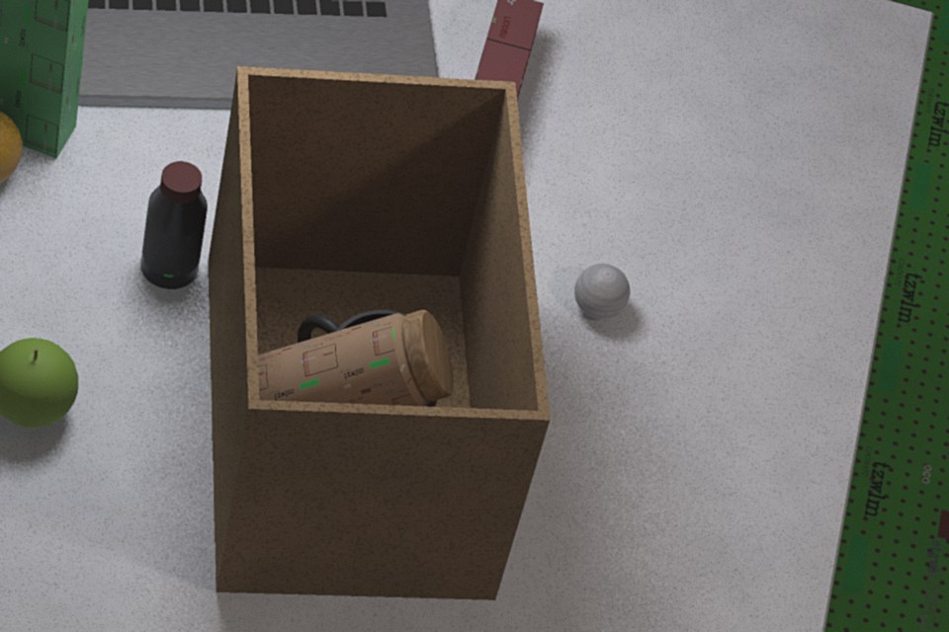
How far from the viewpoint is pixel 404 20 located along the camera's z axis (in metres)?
2.621

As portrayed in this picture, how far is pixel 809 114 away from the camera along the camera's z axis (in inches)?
104.15

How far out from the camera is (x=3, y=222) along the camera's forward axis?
2441 millimetres

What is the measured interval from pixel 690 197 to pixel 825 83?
18.5 centimetres

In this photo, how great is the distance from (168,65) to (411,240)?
265 millimetres

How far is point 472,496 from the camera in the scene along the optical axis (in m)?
2.195

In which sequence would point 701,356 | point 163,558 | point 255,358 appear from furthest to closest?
point 701,356 → point 163,558 → point 255,358

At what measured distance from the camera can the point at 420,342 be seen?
2194 mm

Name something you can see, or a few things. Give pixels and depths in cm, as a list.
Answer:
- bottle (174, 227): 237.0 cm
- jar (364, 364): 220.1 cm

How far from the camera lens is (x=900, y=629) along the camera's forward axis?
3.297 m

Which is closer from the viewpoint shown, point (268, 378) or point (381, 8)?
point (268, 378)

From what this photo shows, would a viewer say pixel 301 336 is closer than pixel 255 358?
No

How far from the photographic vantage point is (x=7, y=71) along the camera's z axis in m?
2.431

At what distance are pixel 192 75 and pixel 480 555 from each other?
51.6 cm

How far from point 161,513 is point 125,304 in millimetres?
190

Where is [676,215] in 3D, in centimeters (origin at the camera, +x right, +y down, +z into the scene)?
(16.0, -8.0, 255.4)

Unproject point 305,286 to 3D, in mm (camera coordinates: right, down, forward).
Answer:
(-128, -22, 2446)

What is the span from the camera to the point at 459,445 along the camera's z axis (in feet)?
7.043
